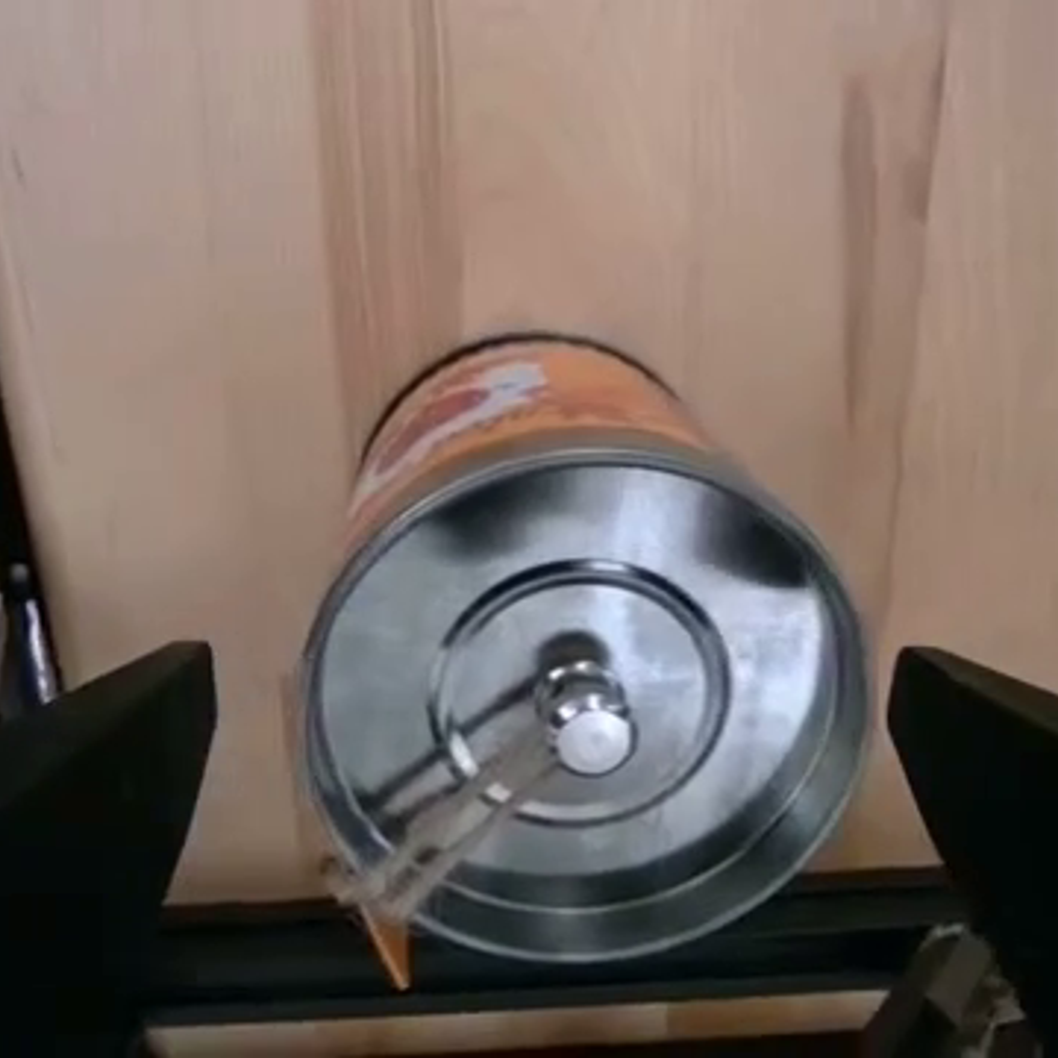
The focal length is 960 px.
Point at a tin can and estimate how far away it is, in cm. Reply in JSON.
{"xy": [586, 601], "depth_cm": 12.4}
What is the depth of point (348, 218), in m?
0.19
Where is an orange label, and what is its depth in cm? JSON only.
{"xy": [527, 386], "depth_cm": 15.2}
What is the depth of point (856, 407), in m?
0.20
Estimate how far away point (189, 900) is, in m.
0.25
